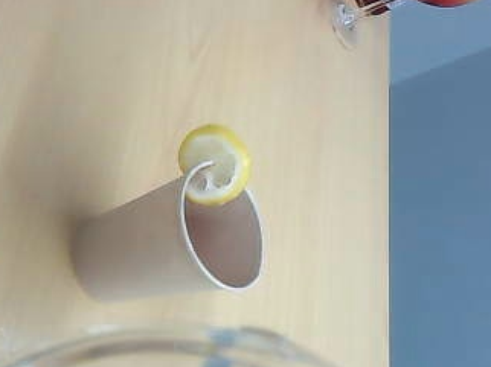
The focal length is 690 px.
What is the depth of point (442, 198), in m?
2.193
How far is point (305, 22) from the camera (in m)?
0.771
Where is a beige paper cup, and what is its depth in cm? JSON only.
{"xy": [160, 244], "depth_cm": 35.7}
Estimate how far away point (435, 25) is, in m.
2.366
